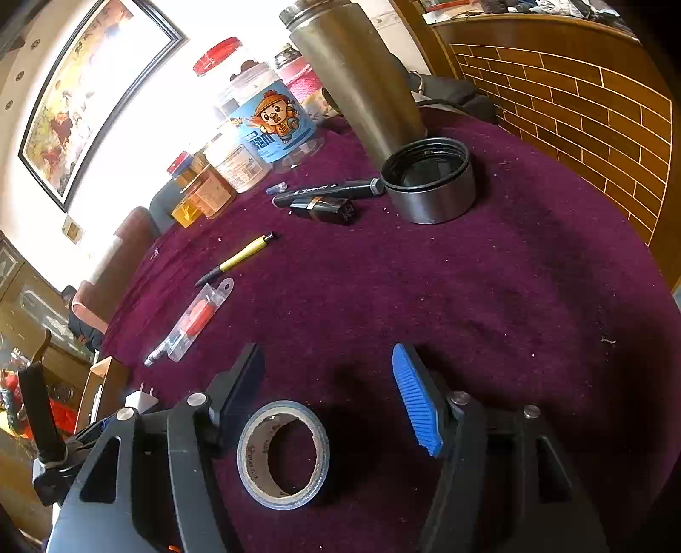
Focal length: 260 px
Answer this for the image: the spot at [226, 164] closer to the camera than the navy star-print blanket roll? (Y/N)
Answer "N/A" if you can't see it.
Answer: N/A
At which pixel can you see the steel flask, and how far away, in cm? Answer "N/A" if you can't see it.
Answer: [358, 81], 15.9 cm
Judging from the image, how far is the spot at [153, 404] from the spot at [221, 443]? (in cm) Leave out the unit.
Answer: 21.5
